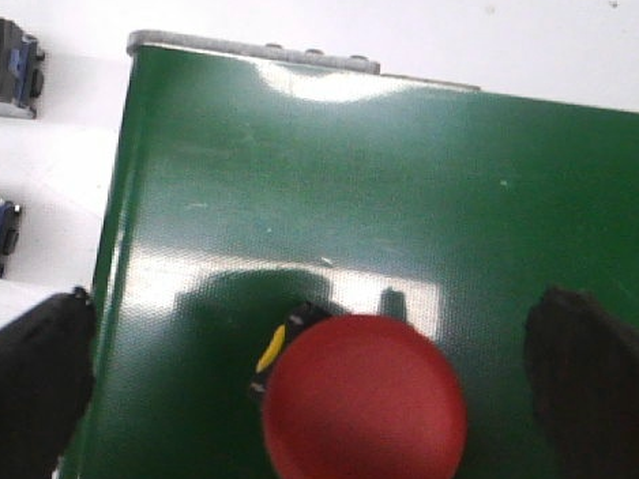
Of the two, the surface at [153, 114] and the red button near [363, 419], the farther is the surface at [153, 114].
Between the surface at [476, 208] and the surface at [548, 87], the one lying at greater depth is the surface at [548, 87].
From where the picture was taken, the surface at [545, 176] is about twenty-one centimetres away.
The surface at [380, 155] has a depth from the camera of twenty-one centimetres.
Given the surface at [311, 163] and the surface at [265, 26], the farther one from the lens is the surface at [265, 26].
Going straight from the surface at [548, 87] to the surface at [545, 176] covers nine centimetres.
